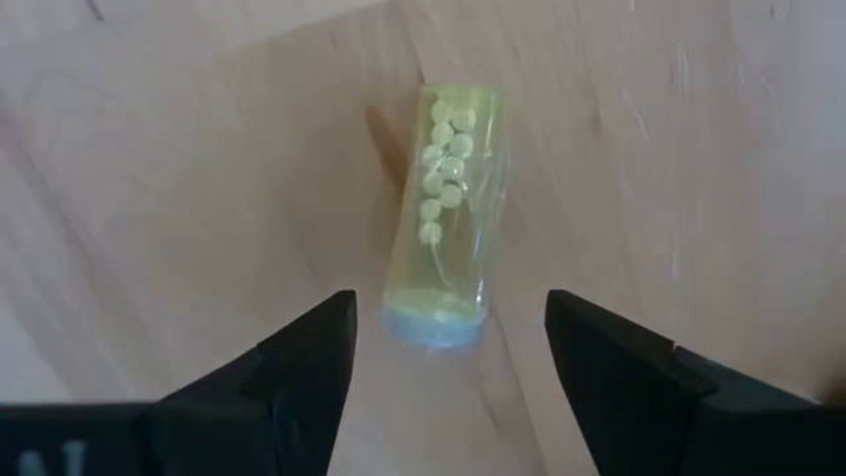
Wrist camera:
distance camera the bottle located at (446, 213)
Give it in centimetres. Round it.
I'd estimate 11 centimetres.
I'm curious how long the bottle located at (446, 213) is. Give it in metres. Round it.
Best guess, 0.07 metres.
